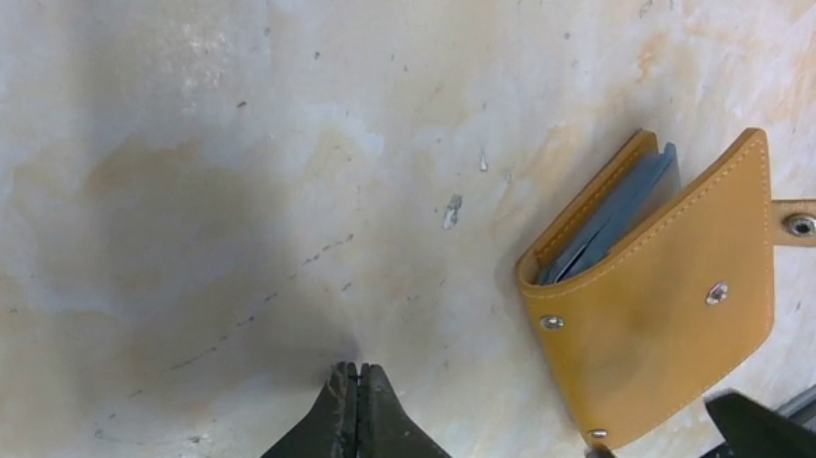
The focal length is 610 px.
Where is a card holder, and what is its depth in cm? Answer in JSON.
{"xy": [647, 326], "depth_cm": 18.9}
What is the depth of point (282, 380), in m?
0.14
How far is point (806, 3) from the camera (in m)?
0.23
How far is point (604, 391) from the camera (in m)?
0.20
